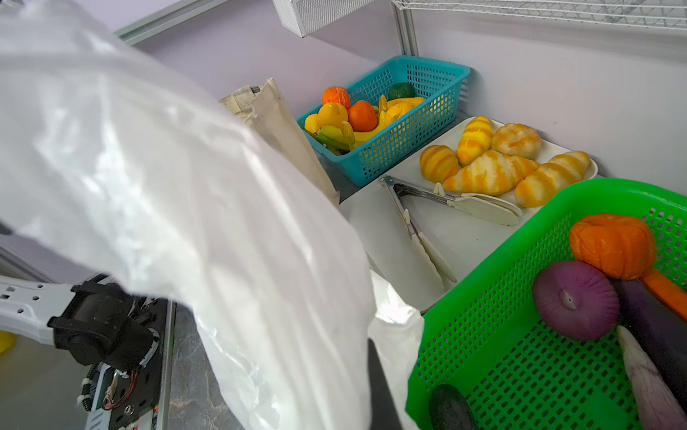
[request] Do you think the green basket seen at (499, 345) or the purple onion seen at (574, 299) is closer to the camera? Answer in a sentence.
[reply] Looking at the green basket seen at (499, 345) and the purple onion seen at (574, 299), what sits nearer the lens is the purple onion.
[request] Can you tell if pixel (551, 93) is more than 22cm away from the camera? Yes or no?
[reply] yes
